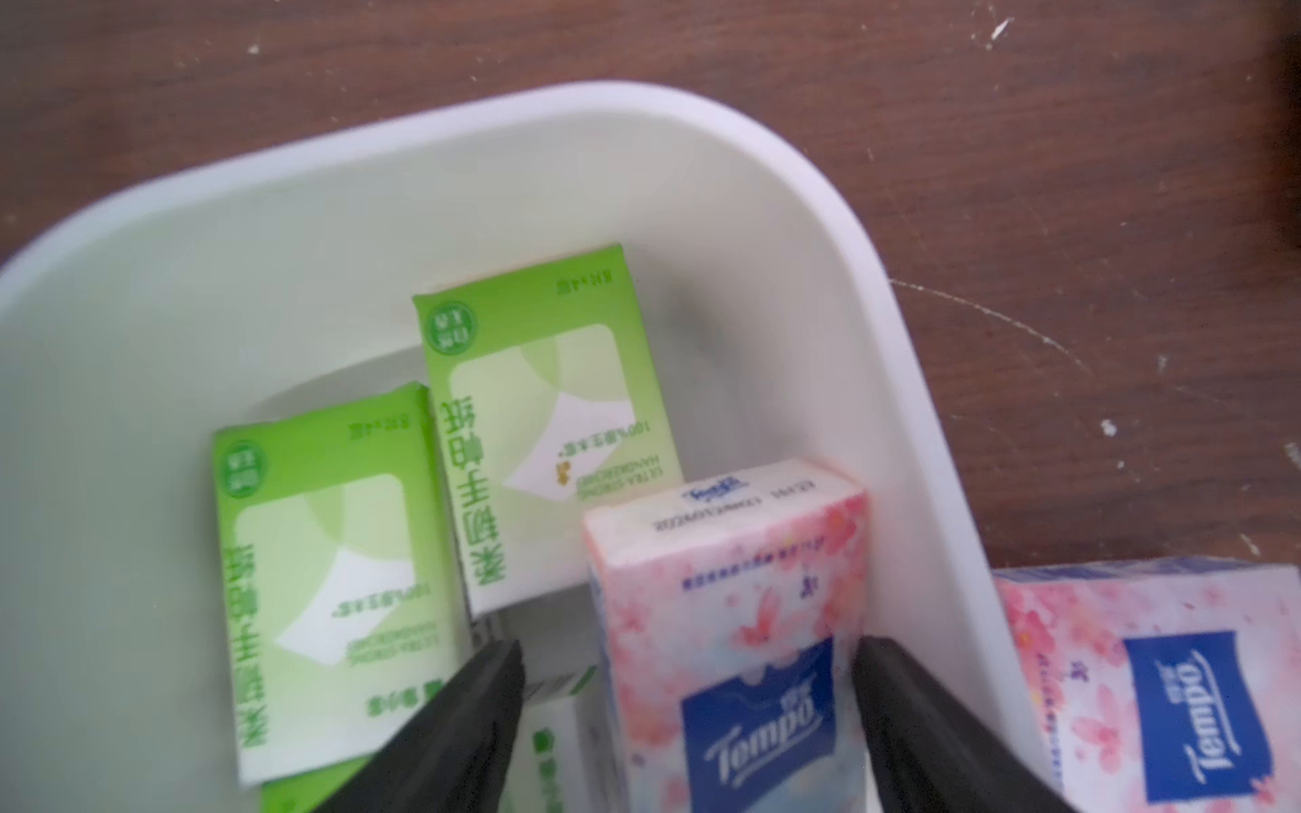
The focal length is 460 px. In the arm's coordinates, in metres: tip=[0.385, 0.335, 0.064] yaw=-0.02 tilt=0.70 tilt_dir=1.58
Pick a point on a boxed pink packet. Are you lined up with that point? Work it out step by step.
Boxed pink packet: pixel (739, 606)
Where the gripper would land, going straight down: (685, 672)
Error right in the picture ≈ 0.010 m
Error up in the picture ≈ 0.014 m
Picture right, in the arm's axes = (cos(yaw), sin(yaw)) = (cos(-0.02), sin(-0.02)) = (1.000, -0.020)
Picture up, in the arm's axes = (-sin(yaw), cos(yaw)) = (0.020, 1.000)
Move = error right × picture right + error up × picture up = 0.010 × (1.000, -0.020) + 0.014 × (0.020, 1.000) = (0.010, 0.014) m
New position = tip + move = (0.385, 0.335) + (0.010, 0.014) = (0.395, 0.349) m
Distance to move = √(0.010² + 0.014²) = 0.017 m
Lined up (within 0.02 m)? 0.017 < 0.02, so yes
